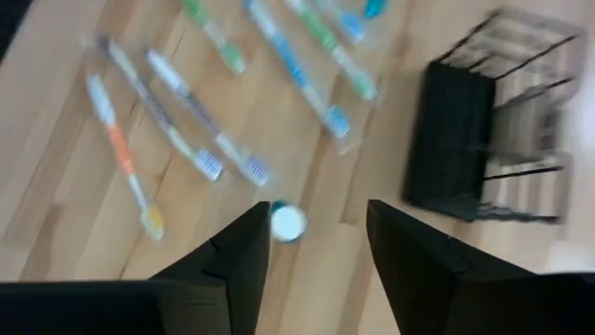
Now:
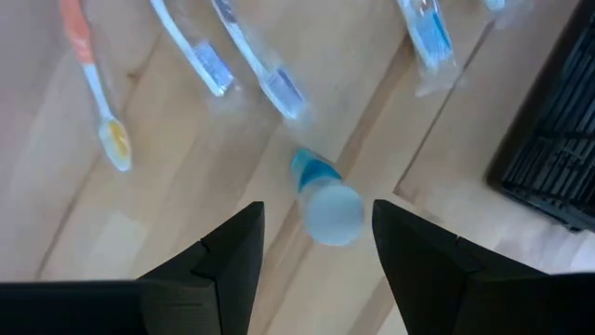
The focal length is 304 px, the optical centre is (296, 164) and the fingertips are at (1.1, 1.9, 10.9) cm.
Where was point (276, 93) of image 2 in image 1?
[250, 172]
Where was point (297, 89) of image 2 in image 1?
[262, 166]
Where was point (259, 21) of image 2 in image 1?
[234, 131]
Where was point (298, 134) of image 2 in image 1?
[269, 193]
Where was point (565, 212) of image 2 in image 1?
[460, 209]
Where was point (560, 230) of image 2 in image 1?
[464, 223]
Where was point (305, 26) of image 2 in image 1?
[261, 129]
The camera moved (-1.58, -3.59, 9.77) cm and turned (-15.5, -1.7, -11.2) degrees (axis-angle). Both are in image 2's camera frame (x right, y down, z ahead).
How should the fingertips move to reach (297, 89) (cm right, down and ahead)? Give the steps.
Match in image 1: (262, 166)
Lens distortion: small, but there's too little parallax to triangulate reliably
Depth by eye ≈ 17.7 cm
Right of the camera = (x − centre x) × depth ÷ focal length = (297 − 296) × 17.7 ÷ 304 = 0.1 cm
Down from the camera = (y − centre y) × depth ÷ focal length = (89 − 164) × 17.7 ÷ 304 = -4.4 cm
From the fingertips = (right, down, depth) − fingertips = (0.1, -4.4, 17.7) − (1.1, 1.9, 10.9) = (-1.0, -6.3, 6.8) cm
Would closing now pinch that exact spot? no
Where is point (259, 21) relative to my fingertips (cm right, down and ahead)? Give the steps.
Match in image 1: (234, 131)
Lens distortion: small
Without the rotation = (234, 131) rotated by (15.5, 1.7, 11.2) degrees = (256, 32)
Parallax in y = 32 − 21 = 11 px
Pixels from centre = 32 − 164 = -132 px
Depth = (focal length × move down − pixels from centre × move ahead) ÷ parallax = (304 × (-3.59) − (-132) × 9.77) ÷ 11 = (-1091.36 − (-1289.64)) ÷ 11 = 198.28 ÷ 11 = 18.0 cm
Right of the camera = (x − centre x) × depth ÷ focal length = (259 − 296) × 18.0 ÷ 304 = -2.2 cm
Down from the camera = (y − centre y) × depth ÷ focal length = (21 − 164) × 18.0 ÷ 304 = -8.5 cm
From the fingertips = (right, down, depth) − fingertips = (-2.2, -8.5, 18.0) − (1.1, 1.9, 10.9) = (-3.3, -10.4, 7.1) cm
Would closing now pinch that exact spot? no
